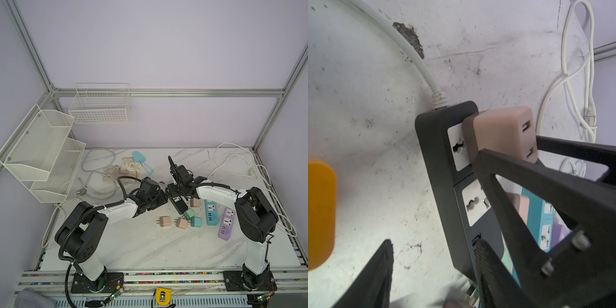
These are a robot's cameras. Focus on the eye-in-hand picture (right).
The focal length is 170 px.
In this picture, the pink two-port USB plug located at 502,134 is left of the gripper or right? right
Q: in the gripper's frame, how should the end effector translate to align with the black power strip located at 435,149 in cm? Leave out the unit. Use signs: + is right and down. (0.0, -2.7)
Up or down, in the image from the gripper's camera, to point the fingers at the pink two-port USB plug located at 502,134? up
